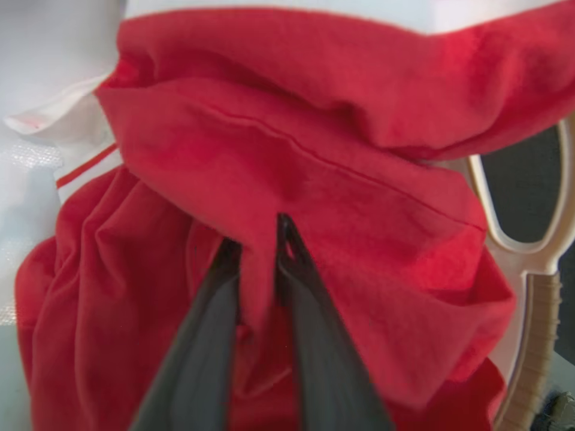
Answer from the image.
pixel (533, 367) distance from viewpoint: 12.8 cm
true distance pixel (44, 180) to pixel (533, 367): 22.3 cm
pixel (32, 205) camera range: 11.4 cm
dist pixel (514, 257) to pixel (34, 224): 20.9 cm
pixel (34, 224) depth: 11.5 cm
pixel (54, 107) camera depth: 10.7 cm
Euclidean distance pixel (54, 107) to pixel (32, 205): 4.4 cm
